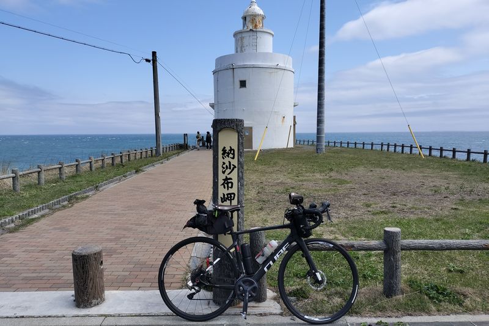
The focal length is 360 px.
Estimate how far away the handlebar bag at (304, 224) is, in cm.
337.3
